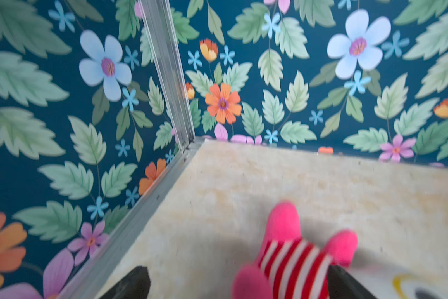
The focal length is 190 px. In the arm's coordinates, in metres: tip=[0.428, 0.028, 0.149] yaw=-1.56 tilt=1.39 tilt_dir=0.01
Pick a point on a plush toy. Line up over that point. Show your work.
Plush toy: pixel (280, 287)
Where the gripper would land: below the picture
Offset right in the picture ~ 0.032 m
Offset up in the picture ~ 0.029 m
Picture right, in the arm's axes = (cos(yaw), sin(yaw)) = (cos(-1.56), sin(-1.56)) = (0.011, -1.000)
Picture up, in the arm's axes = (-sin(yaw), cos(yaw)) = (1.000, 0.011)
Move = offset right * picture right + offset up * picture up = 0.032 * (0.011, -1.000) + 0.029 * (1.000, 0.011) = (0.029, -0.032) m
Goal = tip + move = (0.428, 0.028) + (0.029, -0.032) = (0.457, -0.004) m
Distance to move = sqrt(0.029**2 + (-0.032)**2) = 0.043 m
Lined up before the move (within 0.02 m)? 0.043 >= 0.02, so no
